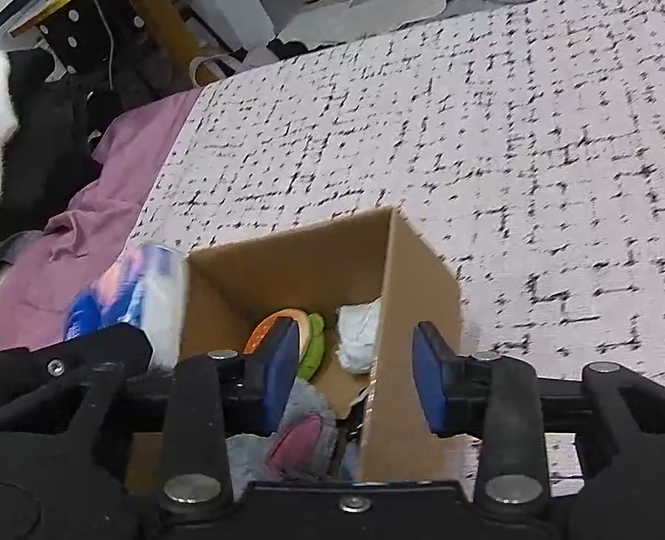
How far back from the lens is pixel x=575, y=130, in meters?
The camera is 0.39 meters from pixel x=575, y=130.
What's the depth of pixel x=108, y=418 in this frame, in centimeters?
That's 8 centimeters.
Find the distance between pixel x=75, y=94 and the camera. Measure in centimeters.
Approximately 82 centimeters.
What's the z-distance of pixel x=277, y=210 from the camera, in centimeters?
It's about 51 centimeters away.
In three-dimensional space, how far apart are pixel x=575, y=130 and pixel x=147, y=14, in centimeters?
About 97 centimeters apart.
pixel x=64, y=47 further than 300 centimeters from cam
no
